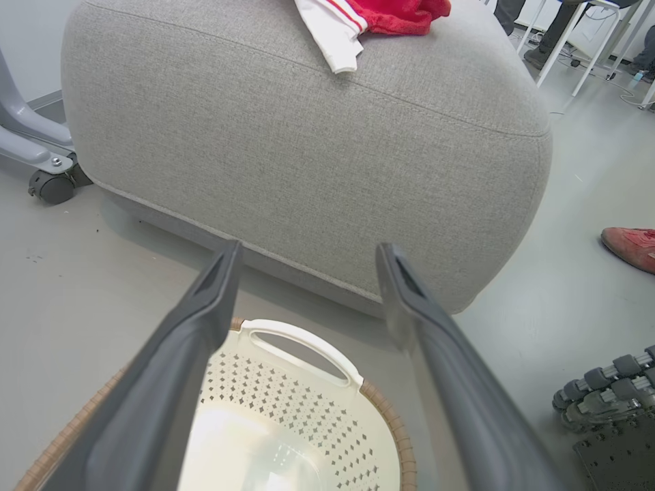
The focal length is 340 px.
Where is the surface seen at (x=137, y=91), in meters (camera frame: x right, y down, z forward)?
(-0.192, -0.158, 0.319)

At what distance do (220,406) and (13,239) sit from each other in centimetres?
40.8

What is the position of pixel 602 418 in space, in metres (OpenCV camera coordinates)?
(0.317, 0.200, 0.405)

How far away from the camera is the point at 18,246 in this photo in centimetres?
45.2

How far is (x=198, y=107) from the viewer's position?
311 millimetres

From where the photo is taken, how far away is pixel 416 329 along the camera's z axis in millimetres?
77

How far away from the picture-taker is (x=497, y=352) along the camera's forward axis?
0.544 m

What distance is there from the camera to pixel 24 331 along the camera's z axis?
1.251 feet

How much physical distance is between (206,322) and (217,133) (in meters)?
0.288

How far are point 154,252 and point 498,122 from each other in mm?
481

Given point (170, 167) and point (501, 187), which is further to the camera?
point (170, 167)

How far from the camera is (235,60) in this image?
295mm

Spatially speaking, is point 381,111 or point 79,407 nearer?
point 381,111

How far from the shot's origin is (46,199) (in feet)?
1.641

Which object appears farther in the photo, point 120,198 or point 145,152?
point 120,198

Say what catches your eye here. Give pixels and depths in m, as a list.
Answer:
- red shoe (640, 249): 0.788 m

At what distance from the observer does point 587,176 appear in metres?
1.124

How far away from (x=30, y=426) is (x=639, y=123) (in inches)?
103.77
